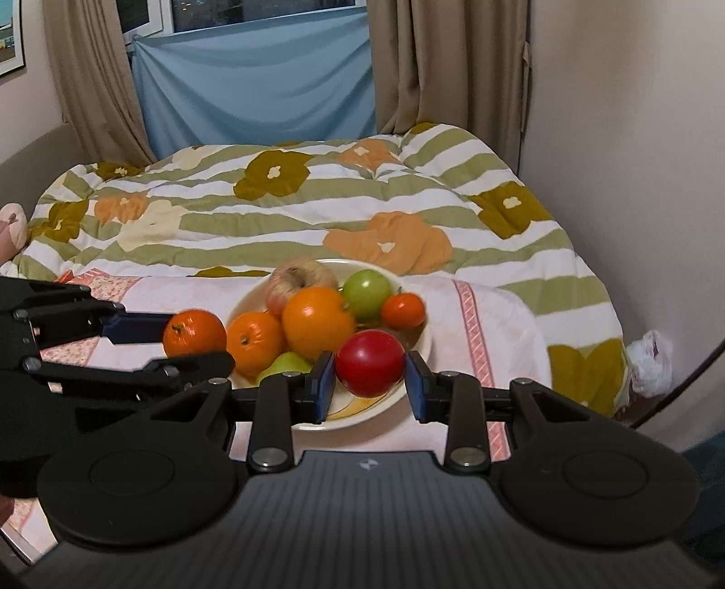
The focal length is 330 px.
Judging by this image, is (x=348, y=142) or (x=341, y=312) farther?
(x=348, y=142)

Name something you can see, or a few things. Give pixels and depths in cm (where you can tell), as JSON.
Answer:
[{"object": "striped floral quilt", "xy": [318, 212], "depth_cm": 83.6}, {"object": "red apple", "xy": [371, 363], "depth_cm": 13.2}, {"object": "wall", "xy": [635, 181], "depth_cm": 63.9}, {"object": "crumpled plastic bag", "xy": [650, 359], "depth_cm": 54.7}, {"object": "cream bowl", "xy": [420, 348]}]

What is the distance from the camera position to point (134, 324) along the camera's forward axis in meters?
0.15

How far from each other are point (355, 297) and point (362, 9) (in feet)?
4.48

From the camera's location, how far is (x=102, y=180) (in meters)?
1.07

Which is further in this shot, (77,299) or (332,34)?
(332,34)

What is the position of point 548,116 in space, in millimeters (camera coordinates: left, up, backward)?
(-667, 596, -1009)

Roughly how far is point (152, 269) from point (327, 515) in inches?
35.19

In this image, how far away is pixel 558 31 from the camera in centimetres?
77.5

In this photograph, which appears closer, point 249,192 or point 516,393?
point 516,393

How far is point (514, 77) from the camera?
1069 millimetres

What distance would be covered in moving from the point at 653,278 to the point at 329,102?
1.39 meters

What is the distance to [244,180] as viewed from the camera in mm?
982

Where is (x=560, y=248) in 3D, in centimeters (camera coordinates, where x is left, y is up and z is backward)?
(-40.8, 6.4, -62.8)

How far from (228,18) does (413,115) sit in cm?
95.5

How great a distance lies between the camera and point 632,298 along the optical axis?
0.70 metres

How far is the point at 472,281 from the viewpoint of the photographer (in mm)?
643

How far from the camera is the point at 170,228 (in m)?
0.83
